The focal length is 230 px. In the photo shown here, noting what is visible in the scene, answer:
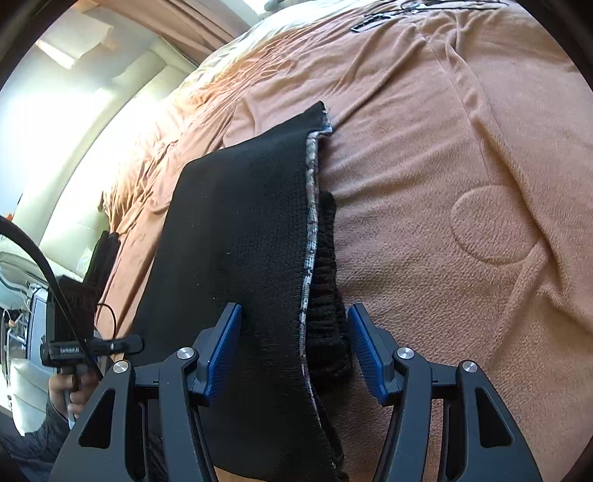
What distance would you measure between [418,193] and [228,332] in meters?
0.132

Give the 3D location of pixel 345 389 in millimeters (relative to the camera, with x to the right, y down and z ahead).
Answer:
(27, 80, 112)

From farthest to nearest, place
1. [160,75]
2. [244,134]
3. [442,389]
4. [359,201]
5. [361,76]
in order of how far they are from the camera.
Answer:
[160,75]
[244,134]
[361,76]
[359,201]
[442,389]

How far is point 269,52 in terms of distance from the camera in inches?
23.32

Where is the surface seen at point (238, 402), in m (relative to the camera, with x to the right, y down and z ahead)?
(-0.033, 0.090, 0.112)

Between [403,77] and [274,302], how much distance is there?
255mm

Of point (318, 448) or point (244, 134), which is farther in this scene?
point (244, 134)

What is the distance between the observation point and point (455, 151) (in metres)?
0.128

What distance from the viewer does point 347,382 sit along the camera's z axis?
0.113 metres

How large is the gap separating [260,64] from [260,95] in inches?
12.21

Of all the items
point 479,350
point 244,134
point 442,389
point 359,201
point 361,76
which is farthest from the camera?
point 244,134

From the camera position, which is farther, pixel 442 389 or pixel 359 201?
pixel 359 201

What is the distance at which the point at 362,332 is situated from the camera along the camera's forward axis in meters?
0.090

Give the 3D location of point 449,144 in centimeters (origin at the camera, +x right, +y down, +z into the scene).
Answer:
(10.3, -6.6, 13.2)

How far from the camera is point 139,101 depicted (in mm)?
995

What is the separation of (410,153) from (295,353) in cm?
14.5

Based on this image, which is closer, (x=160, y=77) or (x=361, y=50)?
(x=361, y=50)

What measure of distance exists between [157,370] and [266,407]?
2.53 inches

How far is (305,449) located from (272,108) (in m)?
0.381

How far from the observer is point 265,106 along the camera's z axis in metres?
0.340

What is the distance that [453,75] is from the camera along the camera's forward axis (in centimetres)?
16.1

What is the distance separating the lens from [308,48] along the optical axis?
39.2 cm

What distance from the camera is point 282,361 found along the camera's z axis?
10.9 centimetres
